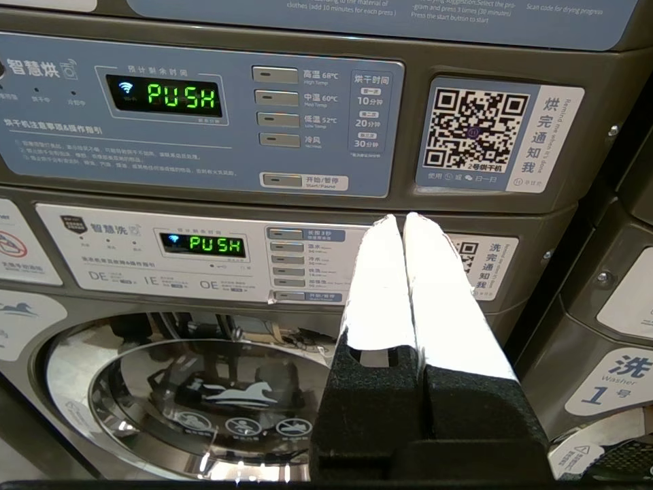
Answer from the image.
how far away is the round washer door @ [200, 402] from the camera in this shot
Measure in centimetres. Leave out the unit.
64.2
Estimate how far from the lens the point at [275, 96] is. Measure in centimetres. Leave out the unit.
28.6
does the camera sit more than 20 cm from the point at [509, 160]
Yep
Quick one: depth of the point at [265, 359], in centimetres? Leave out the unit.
55.5
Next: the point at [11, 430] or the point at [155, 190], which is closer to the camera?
point at [155, 190]
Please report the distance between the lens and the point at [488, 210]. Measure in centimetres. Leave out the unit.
34.8
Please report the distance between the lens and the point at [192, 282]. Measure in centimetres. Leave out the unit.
42.5
